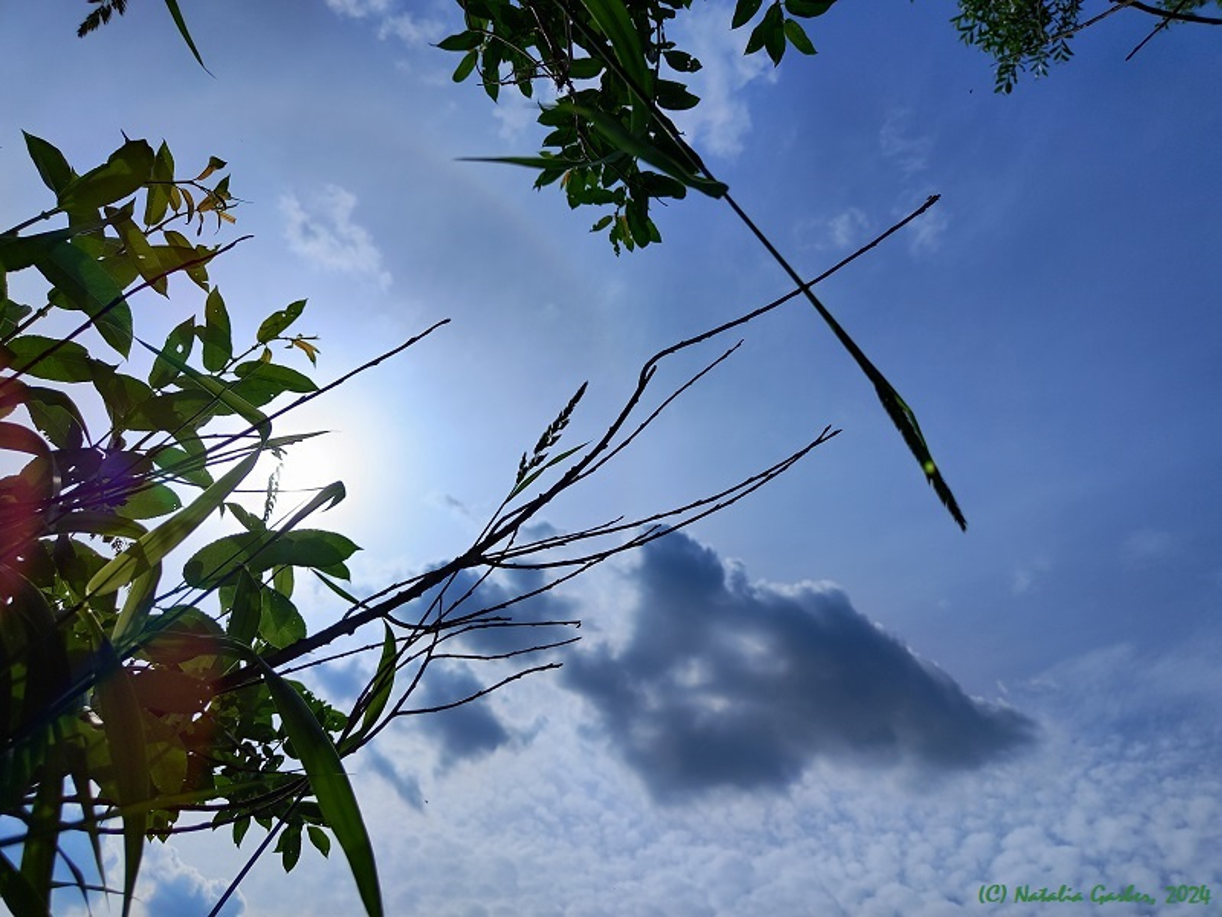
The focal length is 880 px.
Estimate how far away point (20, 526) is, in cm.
35.8
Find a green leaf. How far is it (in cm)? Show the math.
Position in the image: (266, 554)
Edge pixels: (184, 566), (353, 543)
Span in the image = √((353 − 184)² + (566 − 543)²) = 171 px
Actual span ≈ 9.1 cm
Depth = focal length × actual span ÷ span in the image = 880 × 9.1 ÷ 171 = 46.8 cm
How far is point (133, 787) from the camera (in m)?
0.327
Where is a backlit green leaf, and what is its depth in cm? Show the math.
Position in the image: (110, 178)
Edge pixels: (61, 207), (153, 153)
Span in the image = √((153 − 61)² + (207 − 153)²) = 107 px
Actual span ≈ 5.2 cm
Depth = focal length × actual span ÷ span in the image = 880 × 5.2 ÷ 107 = 42.8 cm
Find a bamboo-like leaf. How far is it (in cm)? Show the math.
Position in the image: (168, 534)
Edge pixels: (90, 593), (258, 454)
Span in the image = √((258 − 90)² + (593 − 454)²) = 218 px
Actual span ≈ 9.3 cm
Depth = focal length × actual span ÷ span in the image = 880 × 9.3 ÷ 218 = 37.5 cm
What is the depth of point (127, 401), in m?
0.461
